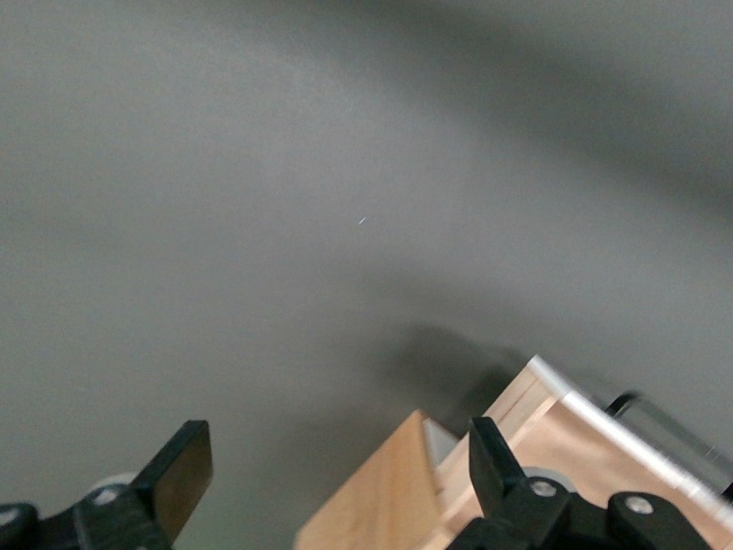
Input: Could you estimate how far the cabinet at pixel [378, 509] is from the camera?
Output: 19 in
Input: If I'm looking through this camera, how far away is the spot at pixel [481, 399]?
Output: 23 in
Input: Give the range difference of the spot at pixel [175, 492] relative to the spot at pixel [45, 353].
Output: -18 in
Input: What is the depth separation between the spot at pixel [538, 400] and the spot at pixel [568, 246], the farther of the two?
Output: 5 in
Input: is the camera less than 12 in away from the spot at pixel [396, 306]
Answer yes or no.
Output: no
